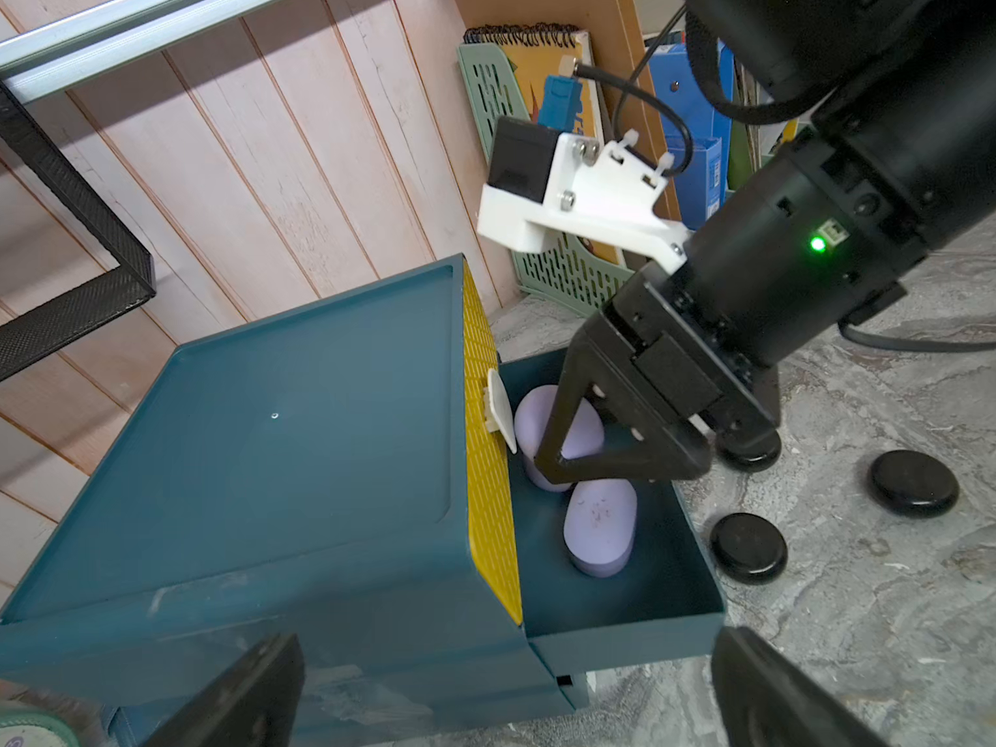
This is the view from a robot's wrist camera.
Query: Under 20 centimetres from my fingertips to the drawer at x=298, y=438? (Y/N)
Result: Y
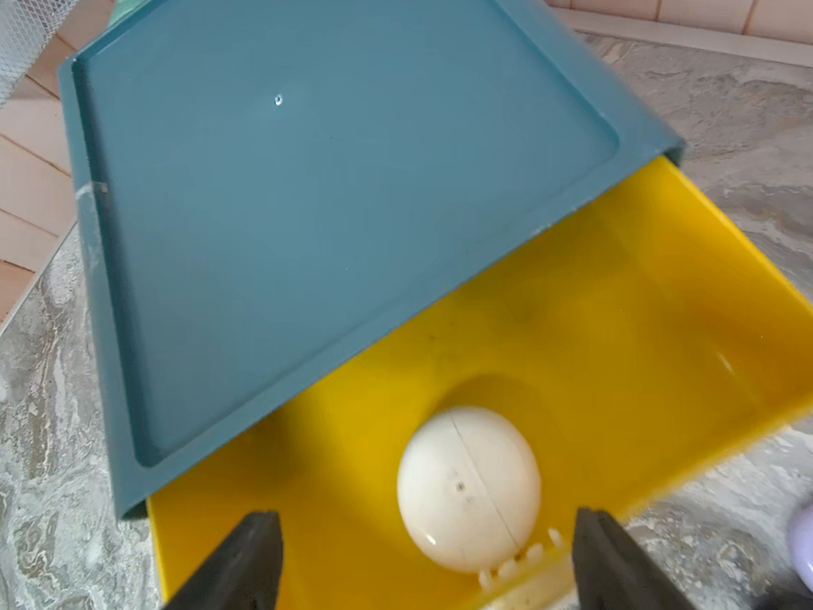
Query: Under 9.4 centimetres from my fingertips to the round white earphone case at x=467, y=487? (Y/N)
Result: Y
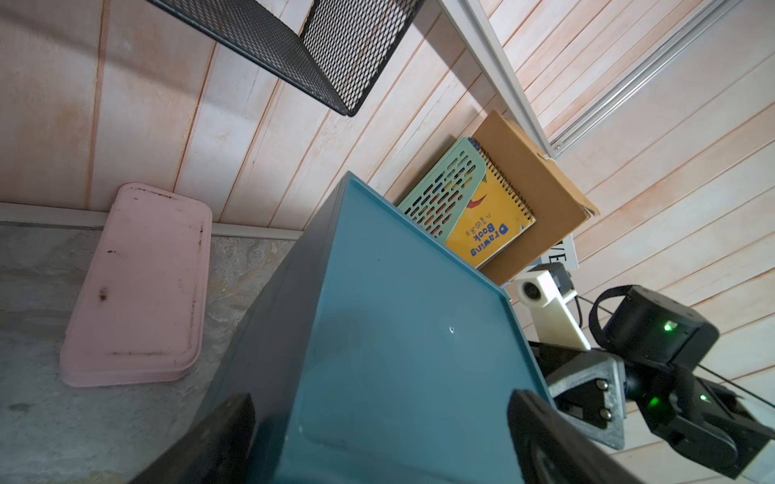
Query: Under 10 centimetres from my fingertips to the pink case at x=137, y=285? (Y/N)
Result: N
